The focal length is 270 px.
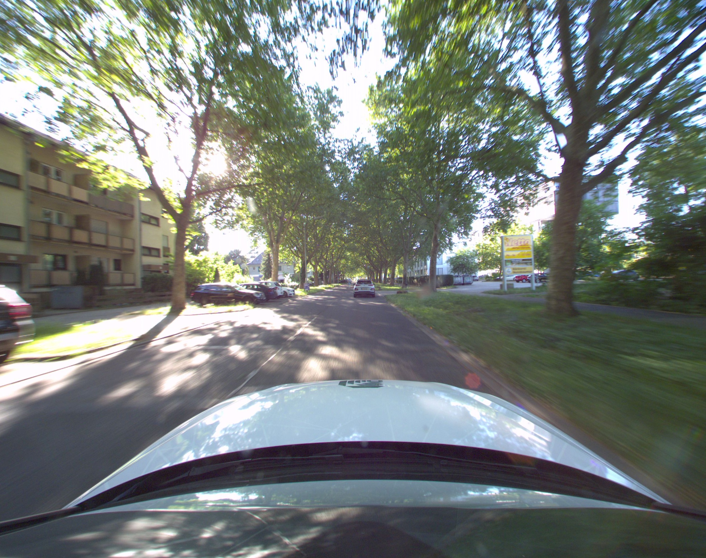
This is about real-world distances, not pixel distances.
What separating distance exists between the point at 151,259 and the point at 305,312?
1861 centimetres

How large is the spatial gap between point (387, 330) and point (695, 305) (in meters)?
10.8

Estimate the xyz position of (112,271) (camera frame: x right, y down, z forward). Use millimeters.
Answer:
(-18790, -559, 21395)

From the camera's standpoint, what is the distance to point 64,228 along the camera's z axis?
56.3 ft

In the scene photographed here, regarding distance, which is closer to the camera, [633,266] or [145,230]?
[633,266]

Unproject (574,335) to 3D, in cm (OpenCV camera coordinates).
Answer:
(446, 112, 534)

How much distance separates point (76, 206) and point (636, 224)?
105 ft

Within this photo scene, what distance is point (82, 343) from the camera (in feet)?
21.2

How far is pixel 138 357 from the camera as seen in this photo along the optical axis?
18.6 ft

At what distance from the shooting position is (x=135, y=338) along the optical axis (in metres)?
7.54

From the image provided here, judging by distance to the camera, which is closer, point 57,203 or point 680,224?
point 680,224

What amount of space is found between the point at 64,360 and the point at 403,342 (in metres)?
7.19

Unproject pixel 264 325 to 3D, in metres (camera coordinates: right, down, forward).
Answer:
(-3.08, 1.58, 9.45)

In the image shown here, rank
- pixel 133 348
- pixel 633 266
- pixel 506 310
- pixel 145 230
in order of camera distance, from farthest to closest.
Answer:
pixel 145 230, pixel 633 266, pixel 506 310, pixel 133 348

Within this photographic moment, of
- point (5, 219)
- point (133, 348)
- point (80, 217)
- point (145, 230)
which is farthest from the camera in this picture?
point (145, 230)

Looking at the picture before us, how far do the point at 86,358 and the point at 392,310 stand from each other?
35.0 feet

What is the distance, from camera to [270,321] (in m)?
10.3

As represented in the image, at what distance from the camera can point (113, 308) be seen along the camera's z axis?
15898 mm

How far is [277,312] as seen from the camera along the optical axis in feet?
43.7

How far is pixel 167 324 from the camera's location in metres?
10.0

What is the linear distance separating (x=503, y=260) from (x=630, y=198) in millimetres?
8817

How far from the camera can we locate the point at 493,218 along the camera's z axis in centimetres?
2333

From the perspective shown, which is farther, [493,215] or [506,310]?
[493,215]
